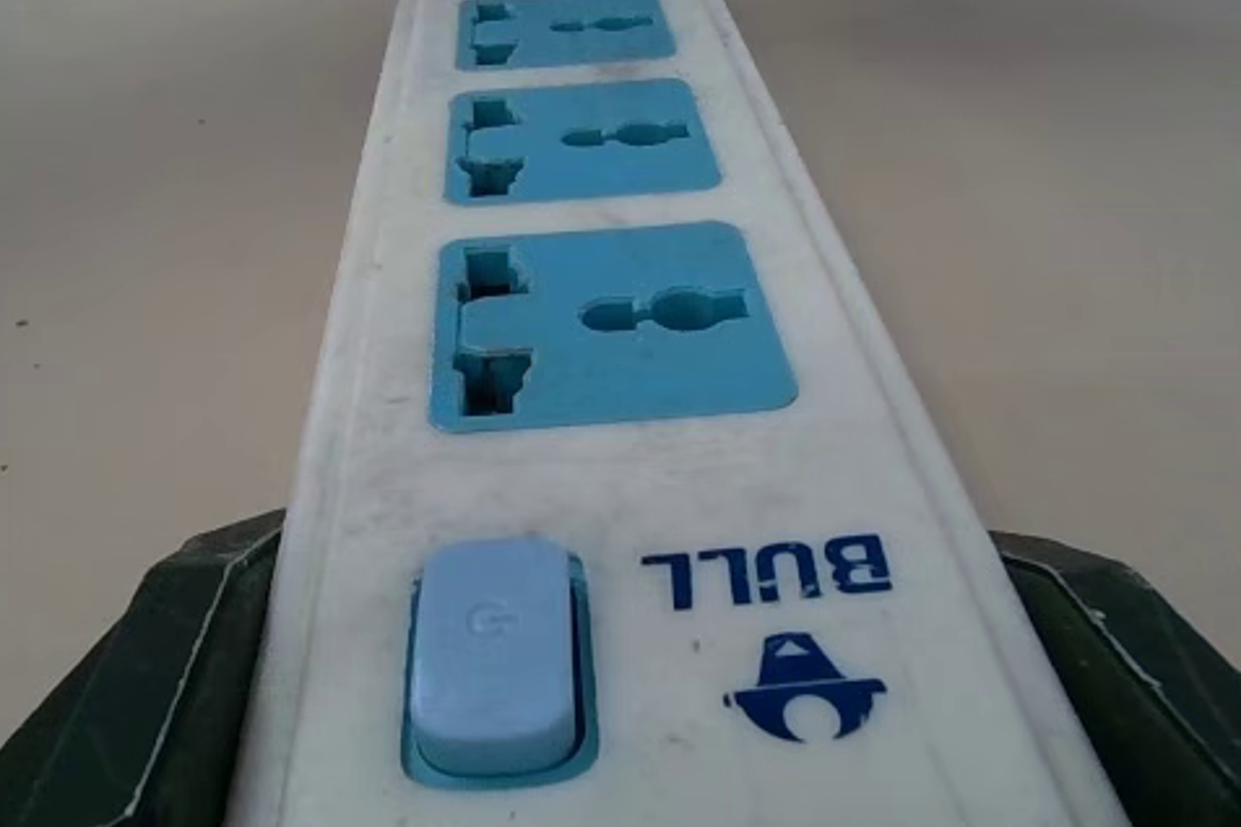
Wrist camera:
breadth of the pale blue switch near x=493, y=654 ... 11 mm
